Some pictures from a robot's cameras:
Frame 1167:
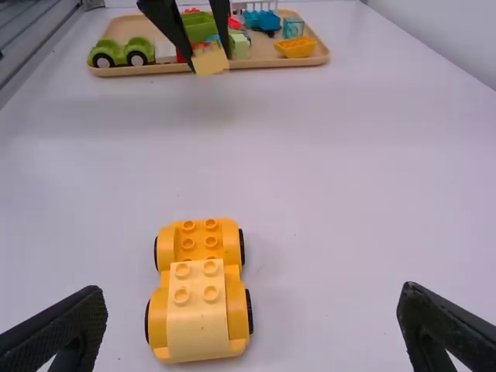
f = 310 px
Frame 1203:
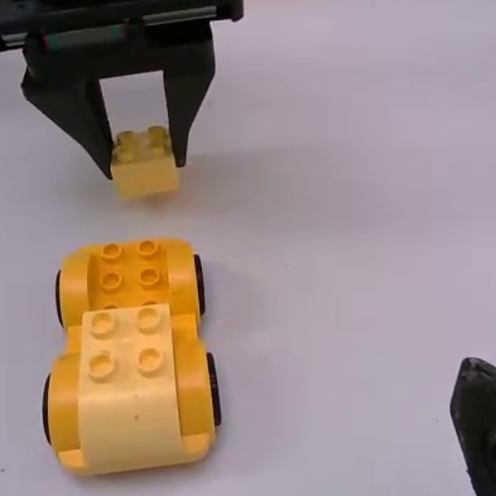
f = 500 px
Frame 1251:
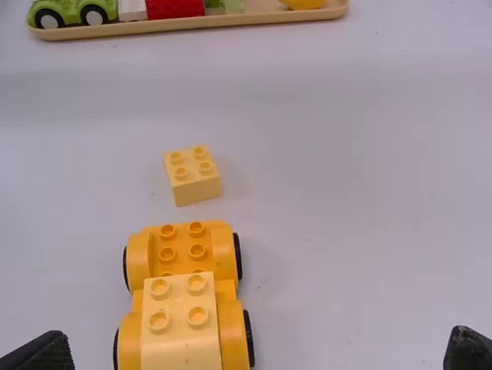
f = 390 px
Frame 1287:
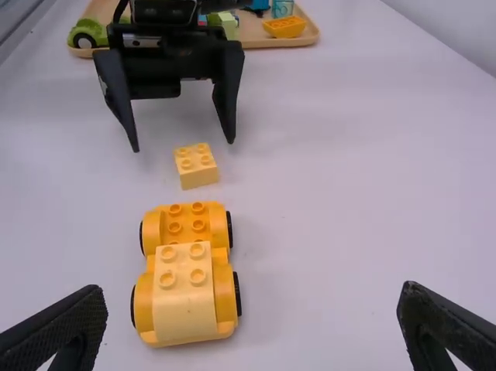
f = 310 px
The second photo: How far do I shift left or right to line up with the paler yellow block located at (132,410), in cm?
Left by 2.6 centimeters
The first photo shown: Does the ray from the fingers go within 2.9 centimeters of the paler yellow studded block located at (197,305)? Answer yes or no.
No
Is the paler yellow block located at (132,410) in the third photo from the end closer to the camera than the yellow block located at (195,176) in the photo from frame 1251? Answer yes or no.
Yes
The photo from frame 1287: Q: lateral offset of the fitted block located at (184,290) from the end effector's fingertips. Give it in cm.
Left by 3.5 centimeters
